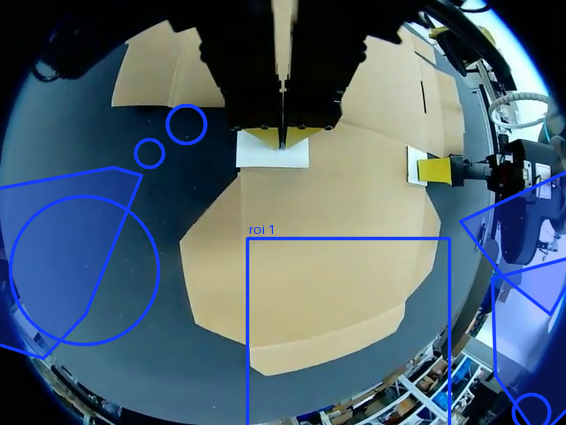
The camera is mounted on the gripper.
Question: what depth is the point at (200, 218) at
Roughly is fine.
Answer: 102 millimetres

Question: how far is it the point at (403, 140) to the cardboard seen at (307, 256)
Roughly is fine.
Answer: 135 millimetres

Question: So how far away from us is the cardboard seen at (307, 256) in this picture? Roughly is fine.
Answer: 125 millimetres

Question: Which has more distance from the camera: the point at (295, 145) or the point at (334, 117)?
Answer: the point at (295, 145)

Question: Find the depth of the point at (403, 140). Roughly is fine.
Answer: 136 millimetres

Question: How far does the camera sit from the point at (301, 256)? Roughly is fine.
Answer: 124 millimetres

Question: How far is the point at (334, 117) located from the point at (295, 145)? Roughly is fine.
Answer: 43 millimetres

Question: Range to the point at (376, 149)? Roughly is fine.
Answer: 128 millimetres

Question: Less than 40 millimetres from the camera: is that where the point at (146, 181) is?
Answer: no

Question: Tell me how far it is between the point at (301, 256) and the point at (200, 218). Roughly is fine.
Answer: 70 millimetres

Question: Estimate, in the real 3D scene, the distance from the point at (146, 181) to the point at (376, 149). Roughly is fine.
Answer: 164 millimetres

